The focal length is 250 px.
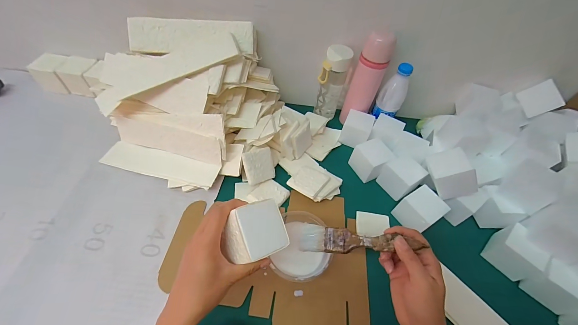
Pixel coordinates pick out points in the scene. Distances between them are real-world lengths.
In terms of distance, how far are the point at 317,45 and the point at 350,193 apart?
38.5 cm

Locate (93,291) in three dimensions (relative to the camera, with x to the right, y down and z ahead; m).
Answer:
(-0.315, 0.208, 0.405)

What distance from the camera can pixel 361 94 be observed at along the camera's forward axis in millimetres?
614

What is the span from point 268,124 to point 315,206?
203 mm

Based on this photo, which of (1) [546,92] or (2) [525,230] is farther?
(1) [546,92]

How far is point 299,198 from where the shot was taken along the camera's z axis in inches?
20.89

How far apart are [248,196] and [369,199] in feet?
0.903

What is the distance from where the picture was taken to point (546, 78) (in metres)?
0.558

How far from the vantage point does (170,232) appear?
0.471m

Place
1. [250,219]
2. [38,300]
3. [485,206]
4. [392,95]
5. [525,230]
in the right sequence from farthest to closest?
[392,95] > [485,206] > [525,230] > [38,300] > [250,219]

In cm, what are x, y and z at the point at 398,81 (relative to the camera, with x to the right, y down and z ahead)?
(25.3, -18.6, 58.0)

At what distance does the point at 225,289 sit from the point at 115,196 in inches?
13.74

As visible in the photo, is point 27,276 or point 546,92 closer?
point 27,276

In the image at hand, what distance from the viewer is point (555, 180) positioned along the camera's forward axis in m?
0.481

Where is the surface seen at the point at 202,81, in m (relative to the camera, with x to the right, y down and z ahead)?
(-0.174, -0.164, 0.509)

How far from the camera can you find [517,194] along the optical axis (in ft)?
1.656

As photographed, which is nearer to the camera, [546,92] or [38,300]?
[38,300]

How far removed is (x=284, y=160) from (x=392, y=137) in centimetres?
25.8

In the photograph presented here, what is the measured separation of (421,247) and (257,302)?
27.0 cm

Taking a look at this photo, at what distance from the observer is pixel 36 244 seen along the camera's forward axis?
431 mm

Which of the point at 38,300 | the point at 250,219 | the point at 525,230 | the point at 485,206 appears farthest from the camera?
the point at 485,206

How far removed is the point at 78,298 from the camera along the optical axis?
398 mm

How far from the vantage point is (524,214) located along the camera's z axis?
0.484 meters
